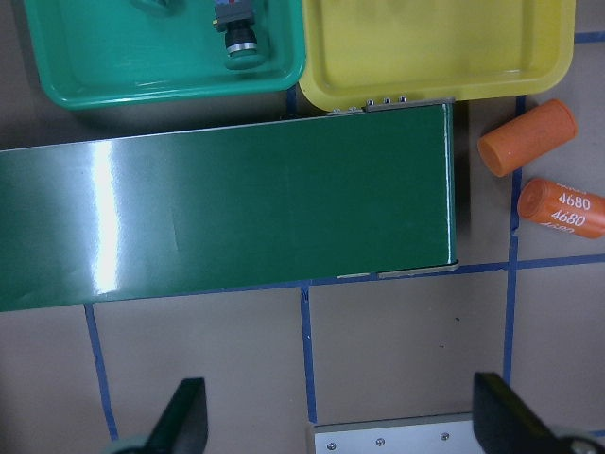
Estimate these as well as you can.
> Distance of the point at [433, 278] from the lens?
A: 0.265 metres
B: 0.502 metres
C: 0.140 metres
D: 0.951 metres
B
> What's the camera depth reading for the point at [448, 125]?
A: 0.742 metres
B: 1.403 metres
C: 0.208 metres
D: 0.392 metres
D
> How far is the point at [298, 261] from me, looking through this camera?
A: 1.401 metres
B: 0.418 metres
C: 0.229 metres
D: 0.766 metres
B
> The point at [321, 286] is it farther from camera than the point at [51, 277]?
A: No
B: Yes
B
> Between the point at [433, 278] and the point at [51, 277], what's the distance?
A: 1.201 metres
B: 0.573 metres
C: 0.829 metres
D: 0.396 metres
D
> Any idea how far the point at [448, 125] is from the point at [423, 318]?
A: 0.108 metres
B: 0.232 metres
B
